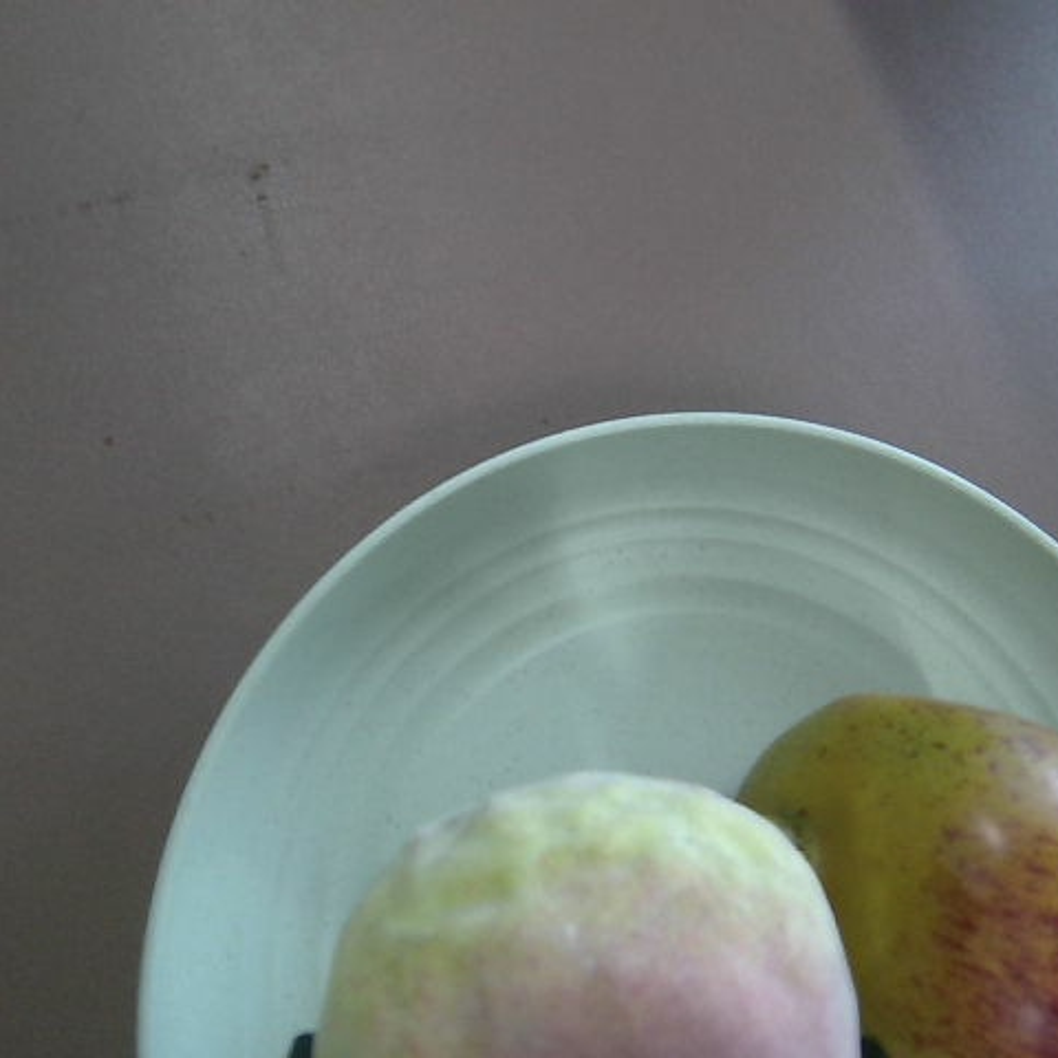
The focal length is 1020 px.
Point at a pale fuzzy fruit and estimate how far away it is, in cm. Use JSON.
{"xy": [594, 924], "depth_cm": 13.0}
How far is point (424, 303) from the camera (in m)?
0.25
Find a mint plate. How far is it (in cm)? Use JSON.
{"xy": [450, 728], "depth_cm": 21.8}
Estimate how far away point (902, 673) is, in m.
0.23
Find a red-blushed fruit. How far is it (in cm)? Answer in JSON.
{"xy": [999, 880], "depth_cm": 15.7}
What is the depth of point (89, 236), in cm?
23.9
